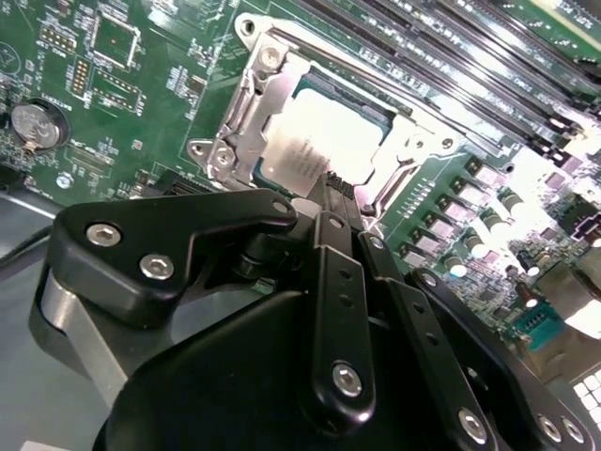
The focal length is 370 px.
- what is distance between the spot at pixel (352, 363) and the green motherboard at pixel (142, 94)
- approximately 141 mm
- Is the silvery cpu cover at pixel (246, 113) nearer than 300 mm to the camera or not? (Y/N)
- Y
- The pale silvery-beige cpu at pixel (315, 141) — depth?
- approximately 154 mm
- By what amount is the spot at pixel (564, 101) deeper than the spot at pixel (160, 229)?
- approximately 63 mm
